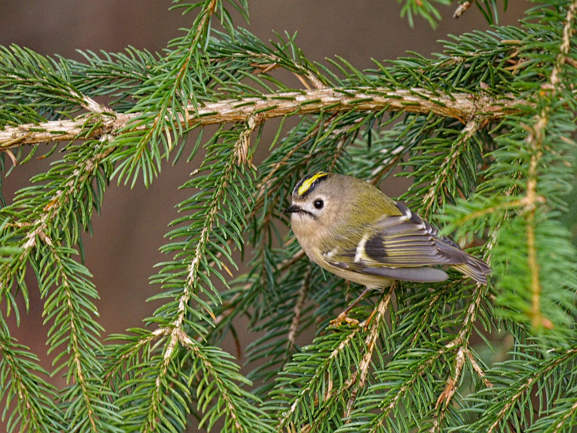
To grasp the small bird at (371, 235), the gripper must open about 4.7 cm.
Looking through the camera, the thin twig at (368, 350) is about 25.1 cm away.
